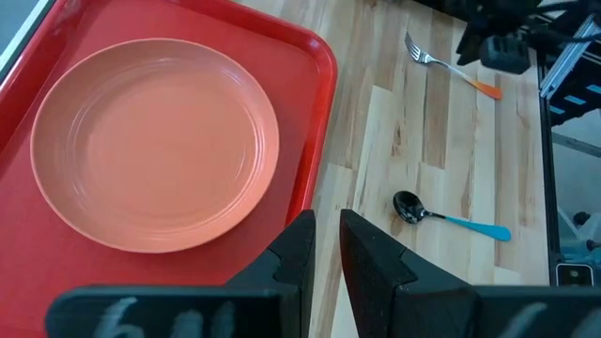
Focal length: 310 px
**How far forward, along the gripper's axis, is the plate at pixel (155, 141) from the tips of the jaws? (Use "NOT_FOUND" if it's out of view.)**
25.3 centimetres

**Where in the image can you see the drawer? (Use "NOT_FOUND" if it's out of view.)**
NOT_FOUND

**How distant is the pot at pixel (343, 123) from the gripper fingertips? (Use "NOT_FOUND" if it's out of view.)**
NOT_FOUND

